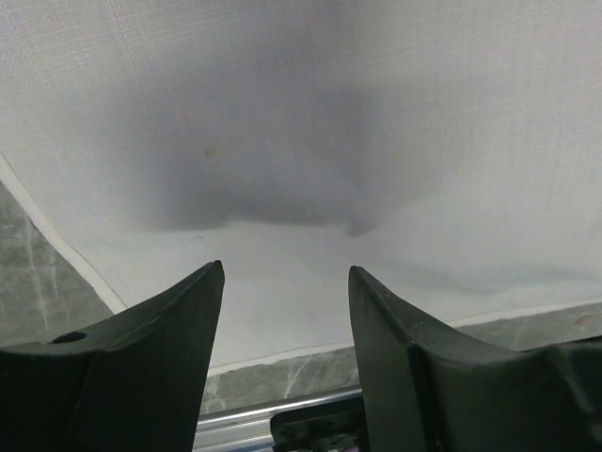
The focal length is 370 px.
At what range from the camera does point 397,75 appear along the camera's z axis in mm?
147

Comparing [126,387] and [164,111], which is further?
[164,111]

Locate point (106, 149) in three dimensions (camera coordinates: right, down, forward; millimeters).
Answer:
(-79, -32, 149)

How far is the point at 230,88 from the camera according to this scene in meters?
0.141

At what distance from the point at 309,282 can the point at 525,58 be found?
0.147 meters

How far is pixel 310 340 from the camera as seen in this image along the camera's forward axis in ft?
0.816

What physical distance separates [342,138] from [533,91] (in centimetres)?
8.6

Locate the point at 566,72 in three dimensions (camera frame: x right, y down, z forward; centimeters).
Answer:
(11.4, -6.6, 15.6)

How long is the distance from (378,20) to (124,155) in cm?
11.3

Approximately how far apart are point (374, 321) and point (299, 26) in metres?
0.105

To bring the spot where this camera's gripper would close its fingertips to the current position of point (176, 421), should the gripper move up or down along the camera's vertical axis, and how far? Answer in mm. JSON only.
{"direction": "down", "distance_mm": 33}

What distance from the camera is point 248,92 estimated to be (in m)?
0.143

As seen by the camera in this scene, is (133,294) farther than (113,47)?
Yes

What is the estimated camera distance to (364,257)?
20.7 centimetres

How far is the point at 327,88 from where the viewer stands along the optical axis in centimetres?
14.6

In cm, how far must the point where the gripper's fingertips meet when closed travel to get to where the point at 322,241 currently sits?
5.0

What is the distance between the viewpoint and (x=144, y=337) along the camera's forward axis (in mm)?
76

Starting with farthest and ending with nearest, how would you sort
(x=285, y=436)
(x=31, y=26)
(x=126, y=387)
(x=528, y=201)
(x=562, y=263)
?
(x=285, y=436) → (x=562, y=263) → (x=528, y=201) → (x=31, y=26) → (x=126, y=387)

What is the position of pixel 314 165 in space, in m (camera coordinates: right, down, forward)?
(0.007, -0.029, 0.167)

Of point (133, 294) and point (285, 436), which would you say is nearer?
point (133, 294)

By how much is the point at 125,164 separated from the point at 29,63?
4.6cm

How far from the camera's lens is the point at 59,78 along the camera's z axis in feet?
0.430

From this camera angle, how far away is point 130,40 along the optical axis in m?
0.127

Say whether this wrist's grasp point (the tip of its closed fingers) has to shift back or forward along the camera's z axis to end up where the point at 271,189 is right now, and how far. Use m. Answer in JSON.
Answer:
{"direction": "forward", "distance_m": 0.022}

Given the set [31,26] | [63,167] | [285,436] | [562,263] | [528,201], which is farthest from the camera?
[285,436]

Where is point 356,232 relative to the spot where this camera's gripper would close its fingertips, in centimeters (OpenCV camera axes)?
(3.6, -1.6, 4.5)

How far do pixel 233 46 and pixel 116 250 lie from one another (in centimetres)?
11.2
